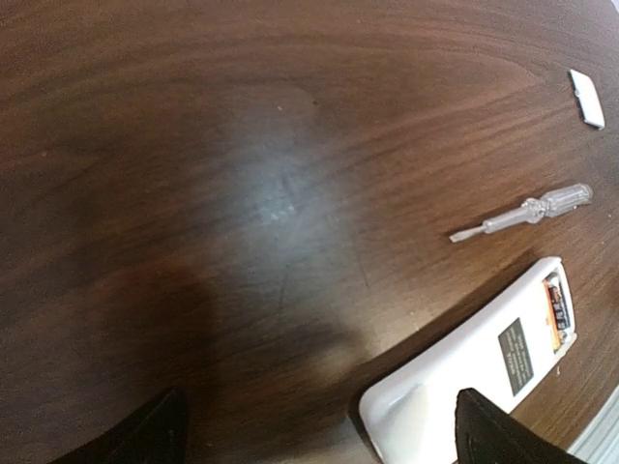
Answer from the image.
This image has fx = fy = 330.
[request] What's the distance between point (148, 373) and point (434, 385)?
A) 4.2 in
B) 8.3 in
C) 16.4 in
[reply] A)
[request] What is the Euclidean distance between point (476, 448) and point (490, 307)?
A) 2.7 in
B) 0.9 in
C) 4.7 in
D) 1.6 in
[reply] A)
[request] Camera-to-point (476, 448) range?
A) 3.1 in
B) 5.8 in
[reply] A)
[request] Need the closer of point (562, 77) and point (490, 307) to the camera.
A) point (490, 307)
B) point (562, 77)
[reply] A)
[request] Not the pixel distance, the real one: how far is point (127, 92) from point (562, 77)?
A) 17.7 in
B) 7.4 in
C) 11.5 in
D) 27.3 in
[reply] C)
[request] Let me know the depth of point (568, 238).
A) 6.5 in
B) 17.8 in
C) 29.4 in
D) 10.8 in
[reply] A)
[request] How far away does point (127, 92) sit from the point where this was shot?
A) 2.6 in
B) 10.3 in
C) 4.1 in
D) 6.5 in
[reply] C)
